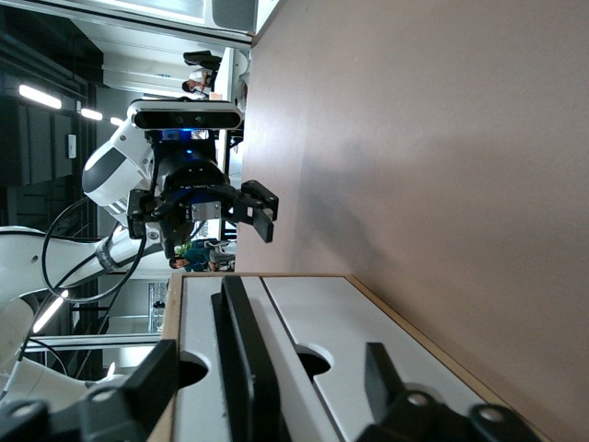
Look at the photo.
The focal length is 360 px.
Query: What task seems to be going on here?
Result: A robot seems to be working at a white-fronted unit that looks like a set of drawers, though the exact task isn't clear.
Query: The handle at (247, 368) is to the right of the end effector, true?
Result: No
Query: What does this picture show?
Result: It shows a sideways view of a robot arm and black gripper parts near a white-fronted unit with wooden edges on a tan surface, in an indoor workspace.
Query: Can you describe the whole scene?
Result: The view is turned on its side and shows a white robot arm with a black gripper and a camera unit, above a plain tan surface. A box-like unit with white panels, rounded cutouts and wood-coloured edges sits on the surface, with black gripper parts in front of it. Behind are people, bright ceiling lights and glass partitions in an indoor workspace.
